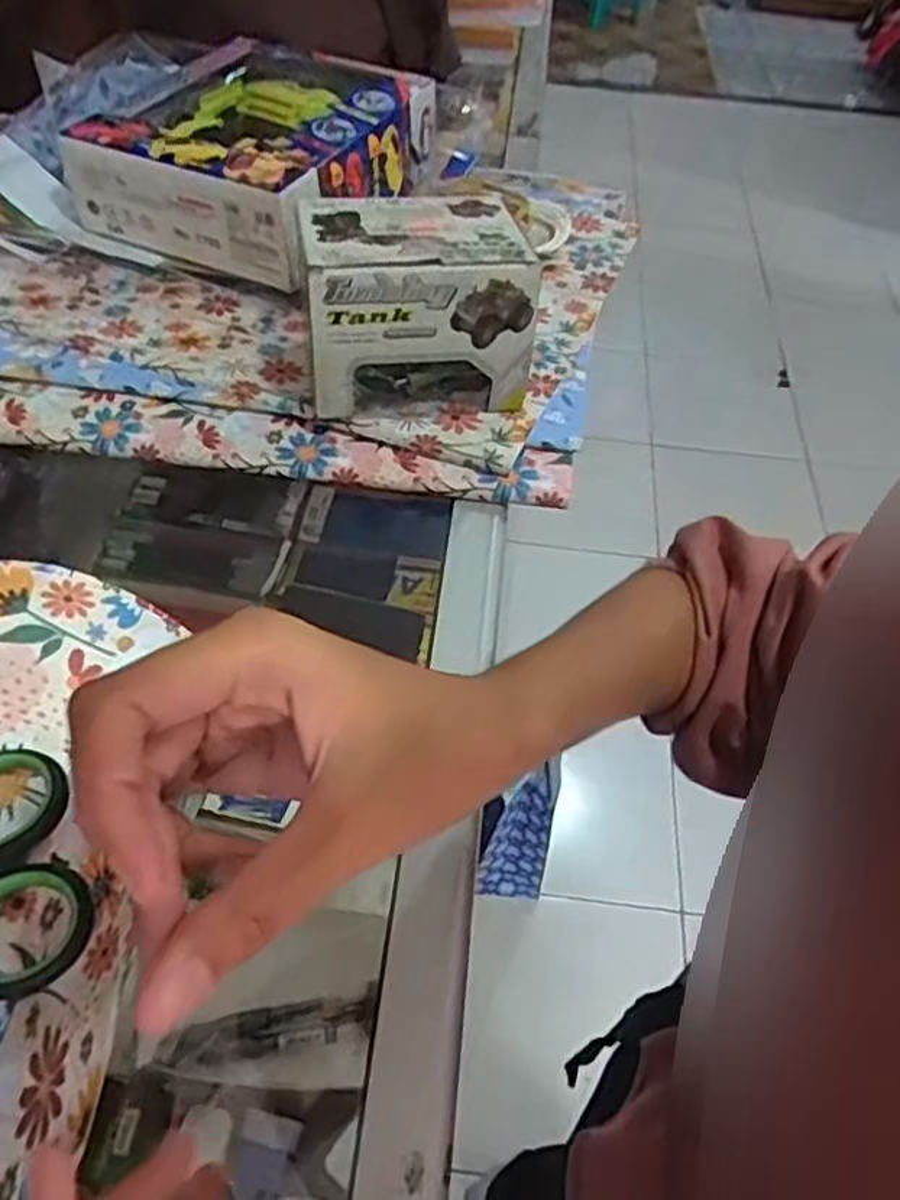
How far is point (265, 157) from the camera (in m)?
0.54
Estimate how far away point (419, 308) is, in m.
0.42
